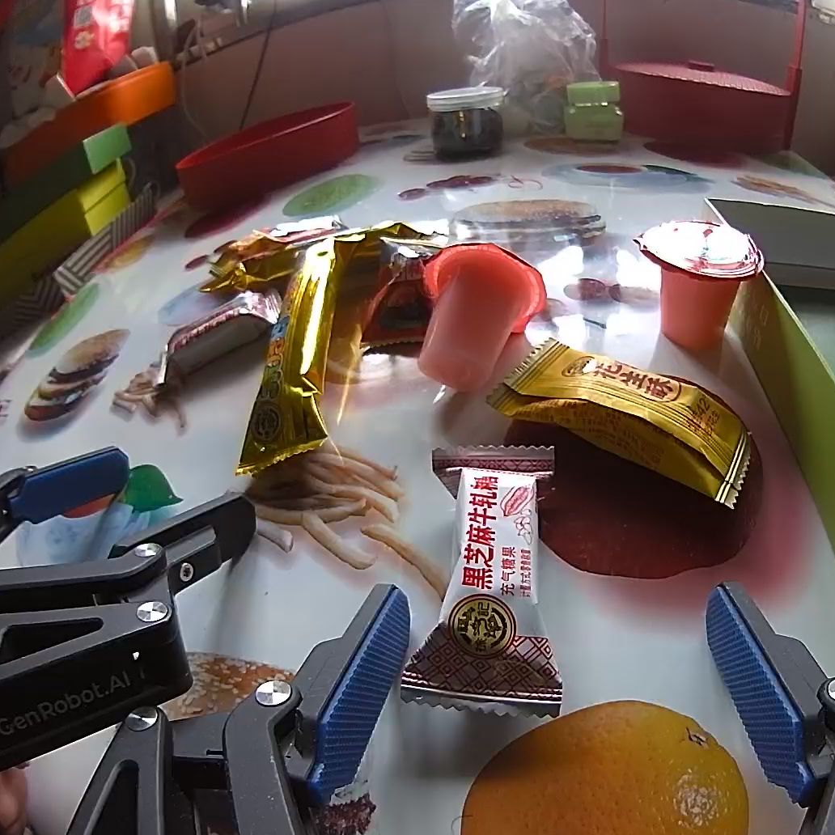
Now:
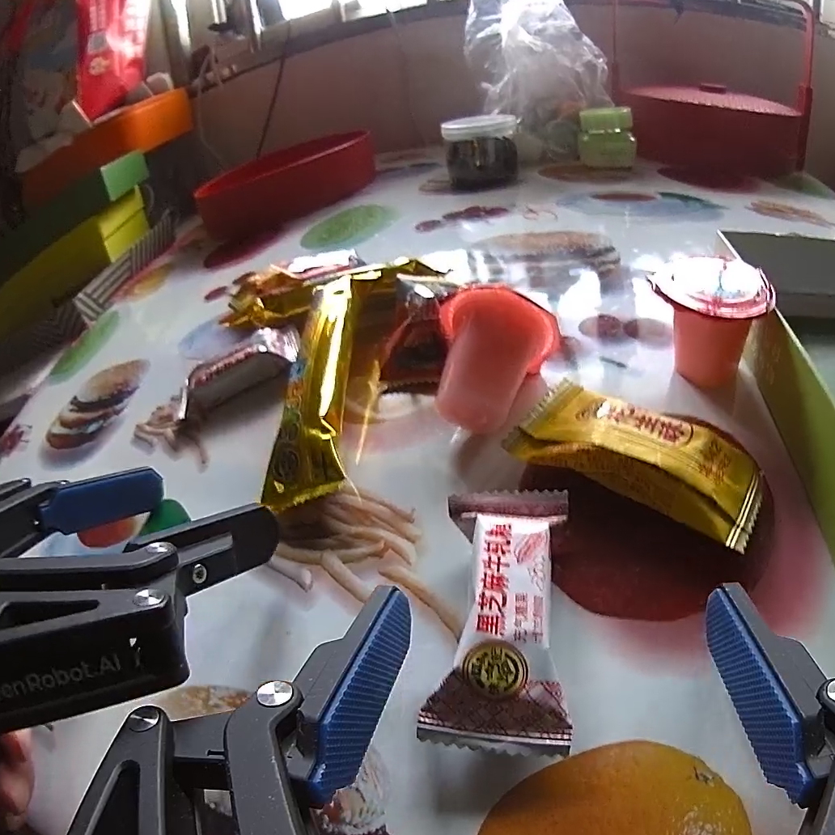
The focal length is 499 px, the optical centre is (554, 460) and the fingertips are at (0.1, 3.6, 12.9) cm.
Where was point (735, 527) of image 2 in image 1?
[724, 484]
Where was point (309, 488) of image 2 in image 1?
[289, 446]
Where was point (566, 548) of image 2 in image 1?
[552, 503]
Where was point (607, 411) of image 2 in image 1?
[594, 367]
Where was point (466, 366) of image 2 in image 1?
[450, 323]
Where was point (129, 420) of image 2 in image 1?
[108, 388]
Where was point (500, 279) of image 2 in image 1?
[484, 241]
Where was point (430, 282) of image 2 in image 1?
[414, 244]
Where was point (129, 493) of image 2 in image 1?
[97, 474]
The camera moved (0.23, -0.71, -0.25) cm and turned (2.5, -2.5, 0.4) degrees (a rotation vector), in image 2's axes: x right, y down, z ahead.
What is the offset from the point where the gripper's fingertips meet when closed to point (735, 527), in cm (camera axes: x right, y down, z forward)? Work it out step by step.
In image 1: (724, 484)
Lens distortion: too large to triangulate
Estimated depth ≈ 13.5 cm
Right of the camera ≈ 5.2 cm
Down from the camera ≈ 1.9 cm
From the fingertips = (right, down, depth) - fingertips = (5.2, 1.9, 13.5) - (0.1, 3.6, 12.9) = (5.1, -1.7, 0.6) cm
Would closing now pinch that exact spot? no
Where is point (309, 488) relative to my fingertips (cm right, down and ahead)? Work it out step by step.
In image 1: (289, 446)
Lens distortion: too large to triangulate
Estimated depth ≈ 15.6 cm
Right of the camera ≈ -8.4 cm
Down from the camera ≈ 1.0 cm
From the fingertips = (right, down, depth) - fingertips = (-8.4, 1.0, 15.6) - (0.1, 3.6, 12.9) = (-8.5, -2.6, 2.7) cm
Would closing now pinch that exact spot? no
